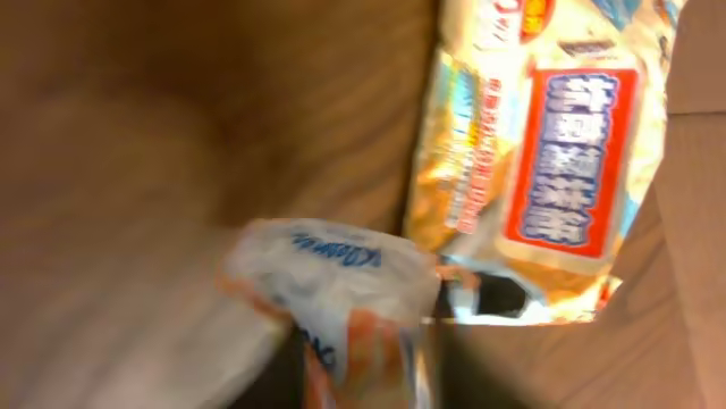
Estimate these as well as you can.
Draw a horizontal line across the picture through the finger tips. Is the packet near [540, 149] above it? yes
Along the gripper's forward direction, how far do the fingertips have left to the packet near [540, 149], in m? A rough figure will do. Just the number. 0.10
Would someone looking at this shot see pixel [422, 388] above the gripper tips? no
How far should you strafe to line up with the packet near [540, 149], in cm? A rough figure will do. 9 to the right
